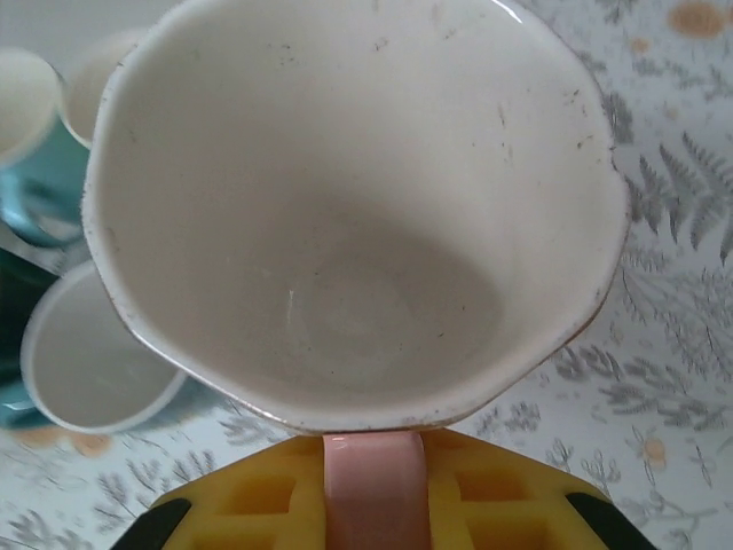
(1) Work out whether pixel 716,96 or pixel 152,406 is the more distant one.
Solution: pixel 716,96
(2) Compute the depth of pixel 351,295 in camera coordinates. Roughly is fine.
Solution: 0.15 m
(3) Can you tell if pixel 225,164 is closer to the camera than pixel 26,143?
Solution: yes
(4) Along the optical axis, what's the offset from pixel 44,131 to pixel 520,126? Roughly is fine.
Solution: -0.16 m
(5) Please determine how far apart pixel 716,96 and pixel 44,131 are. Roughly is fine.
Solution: 0.45 m
